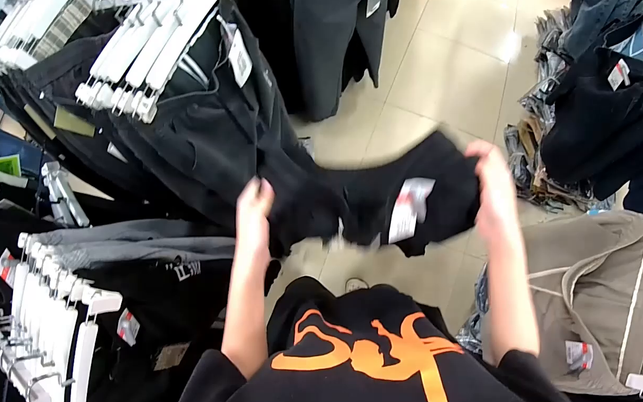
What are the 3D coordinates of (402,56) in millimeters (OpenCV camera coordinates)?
(412, -803, 1621)

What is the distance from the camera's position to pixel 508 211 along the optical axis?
337 millimetres

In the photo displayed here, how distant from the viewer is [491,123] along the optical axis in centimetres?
148.7

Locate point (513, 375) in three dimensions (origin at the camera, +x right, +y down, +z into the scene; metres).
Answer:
(0.206, 0.190, 0.271)

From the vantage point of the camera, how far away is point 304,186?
1.189ft

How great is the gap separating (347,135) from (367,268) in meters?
0.66

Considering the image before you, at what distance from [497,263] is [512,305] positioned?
0.06 meters

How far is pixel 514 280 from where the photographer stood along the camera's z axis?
337 millimetres

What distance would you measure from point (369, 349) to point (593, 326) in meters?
0.43

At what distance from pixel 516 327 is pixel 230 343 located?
0.37m

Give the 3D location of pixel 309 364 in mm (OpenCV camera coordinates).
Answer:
(-15, 144, 264)

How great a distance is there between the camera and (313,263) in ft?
4.74

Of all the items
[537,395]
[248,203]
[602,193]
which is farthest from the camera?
[602,193]

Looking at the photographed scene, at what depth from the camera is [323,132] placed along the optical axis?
1622mm

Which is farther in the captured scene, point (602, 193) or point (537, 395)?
point (602, 193)

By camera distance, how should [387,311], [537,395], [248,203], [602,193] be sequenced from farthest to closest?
[602,193] → [387,311] → [248,203] → [537,395]

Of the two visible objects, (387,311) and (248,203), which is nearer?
(248,203)

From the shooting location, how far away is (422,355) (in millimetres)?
285

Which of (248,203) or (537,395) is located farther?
(248,203)

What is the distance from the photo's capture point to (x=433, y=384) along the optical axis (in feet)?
0.77

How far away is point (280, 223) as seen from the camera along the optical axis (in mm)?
395

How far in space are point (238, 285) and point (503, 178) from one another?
1.135 ft

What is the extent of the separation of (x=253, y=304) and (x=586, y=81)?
1017 mm
